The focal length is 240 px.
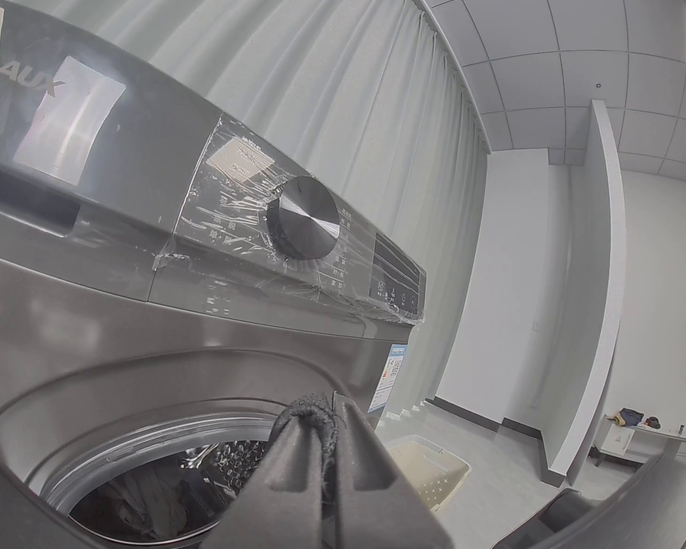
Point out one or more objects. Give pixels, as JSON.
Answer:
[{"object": "plastic film", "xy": [233, 162]}, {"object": "washing machine", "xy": [65, 125]}]

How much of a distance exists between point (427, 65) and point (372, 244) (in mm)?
1836

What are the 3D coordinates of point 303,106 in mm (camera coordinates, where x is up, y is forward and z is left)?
(576, 716, 128)

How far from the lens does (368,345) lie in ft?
0.958

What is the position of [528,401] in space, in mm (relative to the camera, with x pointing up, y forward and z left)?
(-1244, 1889, -1843)

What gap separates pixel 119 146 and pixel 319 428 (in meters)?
0.150

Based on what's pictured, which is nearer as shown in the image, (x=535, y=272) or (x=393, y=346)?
(x=393, y=346)

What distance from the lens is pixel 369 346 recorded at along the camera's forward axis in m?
0.294

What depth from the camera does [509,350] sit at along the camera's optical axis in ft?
6.642

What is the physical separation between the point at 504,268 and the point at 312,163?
2.274 metres

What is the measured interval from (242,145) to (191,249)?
75 mm

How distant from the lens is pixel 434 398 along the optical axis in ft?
7.557

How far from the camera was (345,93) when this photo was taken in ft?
2.779

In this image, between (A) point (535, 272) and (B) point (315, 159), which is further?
(A) point (535, 272)

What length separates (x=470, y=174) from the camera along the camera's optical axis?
6.779 ft

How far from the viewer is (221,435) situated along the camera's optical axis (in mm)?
159

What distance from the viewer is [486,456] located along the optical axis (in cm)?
137.0

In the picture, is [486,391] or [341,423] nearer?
[341,423]
